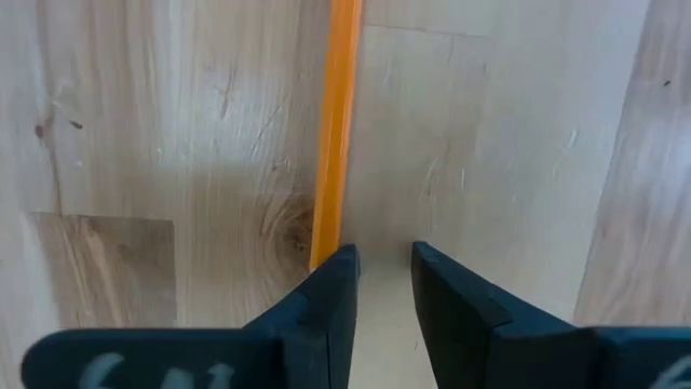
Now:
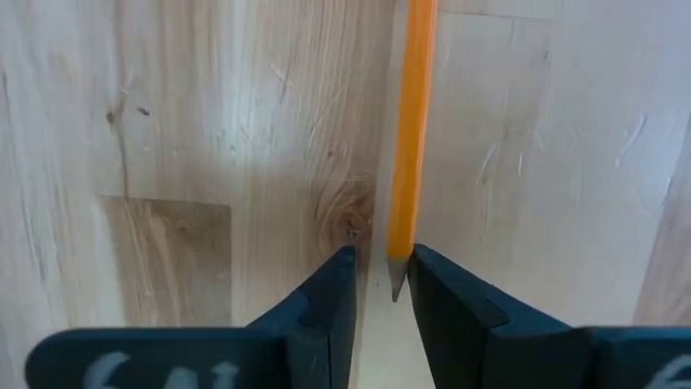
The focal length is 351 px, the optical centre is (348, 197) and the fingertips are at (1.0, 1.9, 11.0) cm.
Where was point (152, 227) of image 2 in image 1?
[89, 245]
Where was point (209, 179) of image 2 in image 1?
[149, 195]
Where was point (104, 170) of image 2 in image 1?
[34, 185]
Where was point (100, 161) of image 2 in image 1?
[30, 176]
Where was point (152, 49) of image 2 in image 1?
[82, 55]
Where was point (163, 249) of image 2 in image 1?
[102, 267]
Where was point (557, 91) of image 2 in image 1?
[496, 104]
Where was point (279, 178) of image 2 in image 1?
[222, 193]
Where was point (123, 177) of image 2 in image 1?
[56, 193]
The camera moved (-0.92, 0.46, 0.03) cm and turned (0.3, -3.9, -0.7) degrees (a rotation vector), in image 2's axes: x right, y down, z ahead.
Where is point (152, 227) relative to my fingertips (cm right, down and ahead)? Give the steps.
Match in image 1: (89, 245)
Lens distortion: small
With the camera's turn undone = (89, 245) rotated by (-0.3, 3.9, 0.7) degrees = (123, 242)
Shift in x = 123 − 152 = -29 px
Pixels from centre = 123 − 348 = -225 px
Depth = (focal length × move right − pixels from centre × move ahead) ÷ shift = (351 × (-0.92) − (-225) × 0.03) ÷ (-29) = (-322.92 − (-6.75)) ÷ (-29) = -316.17 ÷ (-29) = 10.9 cm
Right of the camera = (x − centre x) × depth ÷ focal length = (152 − 348) × 10.9 ÷ 351 = -6.1 cm
Down from the camera = (y − centre y) × depth ÷ focal length = (227 − 197) × 10.9 ÷ 351 = 0.9 cm
From the fingertips = (right, down, depth) − fingertips = (-6.1, 0.9, 10.9) − (1.0, 1.9, 11.0) = (-7.1, -1.0, -0.1) cm
Would closing now pinch that exact spot? no
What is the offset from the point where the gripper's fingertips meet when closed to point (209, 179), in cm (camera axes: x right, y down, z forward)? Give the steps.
Match in image 1: (149, 195)
Lens distortion: small
With the camera's turn undone = (149, 195) rotated by (-0.3, 3.9, 0.7) degrees = (179, 195)
Shift in x = 179 − 209 = -30 px
Pixels from centre = 179 − 348 = -169 px
Depth = (focal length × move right − pixels from centre × move ahead) ÷ shift = (351 × (-0.92) − (-169) × 0.03) ÷ (-30) = (-322.92 − (-5.07)) ÷ (-30) = -317.85 ÷ (-30) = 10.6 cm
Right of the camera = (x − centre x) × depth ÷ focal length = (209 − 348) × 10.6 ÷ 351 = -4.2 cm
Down from the camera = (y − centre y) × depth ÷ focal length = (179 − 197) × 10.6 ÷ 351 = -0.5 cm
From the fingertips = (right, down, depth) − fingertips = (-4.2, -0.5, 10.6) − (1.0, 1.9, 11.0) = (-5.2, -2.4, -0.4) cm
Would closing now pinch that exact spot? no
